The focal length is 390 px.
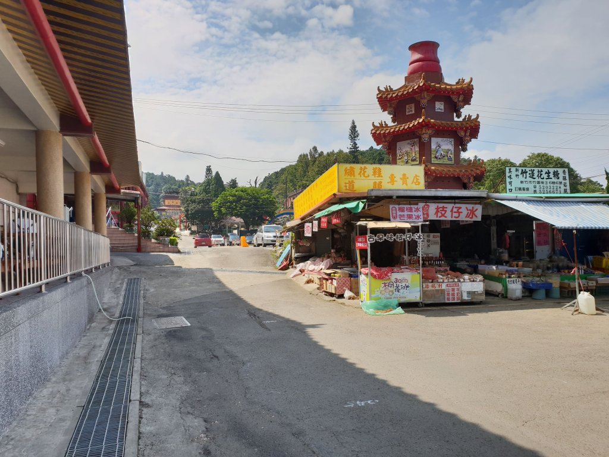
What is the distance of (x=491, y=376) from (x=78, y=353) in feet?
20.8

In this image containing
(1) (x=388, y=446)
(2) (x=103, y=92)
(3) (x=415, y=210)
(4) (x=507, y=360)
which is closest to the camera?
(1) (x=388, y=446)

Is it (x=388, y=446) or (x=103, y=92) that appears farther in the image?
(x=103, y=92)

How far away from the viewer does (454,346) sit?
6.97 m

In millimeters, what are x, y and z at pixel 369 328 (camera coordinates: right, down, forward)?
(1421, 2174, 8477)

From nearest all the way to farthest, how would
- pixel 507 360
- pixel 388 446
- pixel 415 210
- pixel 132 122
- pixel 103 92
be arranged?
pixel 388 446, pixel 507 360, pixel 103 92, pixel 132 122, pixel 415 210

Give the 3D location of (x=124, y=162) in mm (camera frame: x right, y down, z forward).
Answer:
(-6652, -2452, 14359)

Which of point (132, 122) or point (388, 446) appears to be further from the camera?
point (132, 122)

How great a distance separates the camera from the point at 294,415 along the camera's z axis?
4277 millimetres

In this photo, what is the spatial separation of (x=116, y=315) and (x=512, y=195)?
40.4 feet

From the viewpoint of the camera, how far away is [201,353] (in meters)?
6.67

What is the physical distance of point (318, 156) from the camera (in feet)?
248

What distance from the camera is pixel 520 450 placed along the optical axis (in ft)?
11.5

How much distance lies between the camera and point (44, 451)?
3467 millimetres

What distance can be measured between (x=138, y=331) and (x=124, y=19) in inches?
226

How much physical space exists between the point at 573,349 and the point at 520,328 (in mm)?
1673

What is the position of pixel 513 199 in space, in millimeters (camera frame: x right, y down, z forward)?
(6770, -934, 12578)

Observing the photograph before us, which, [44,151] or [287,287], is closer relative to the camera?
[44,151]

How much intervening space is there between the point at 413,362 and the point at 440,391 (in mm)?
1169

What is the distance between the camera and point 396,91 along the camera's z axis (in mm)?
17750

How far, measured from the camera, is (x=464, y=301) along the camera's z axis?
11.3 metres

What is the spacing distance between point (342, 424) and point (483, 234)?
1328cm

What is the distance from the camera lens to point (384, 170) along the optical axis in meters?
12.9
